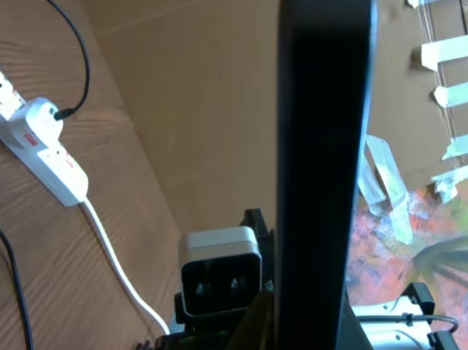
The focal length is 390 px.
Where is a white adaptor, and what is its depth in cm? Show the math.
Pixel: (20, 121)
Edge pixels: (9, 149), (55, 105)
Size in the image = sqrt((55 - 9)^2 + (149 - 105)^2) = 64 px
Real size: about 7.4 cm
Depth = focal length * real size / size in the image = 390 * 7.4 / 64 = 45.1 cm
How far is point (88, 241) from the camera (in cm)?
56.6
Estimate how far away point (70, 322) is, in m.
0.472
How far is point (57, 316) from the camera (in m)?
0.452
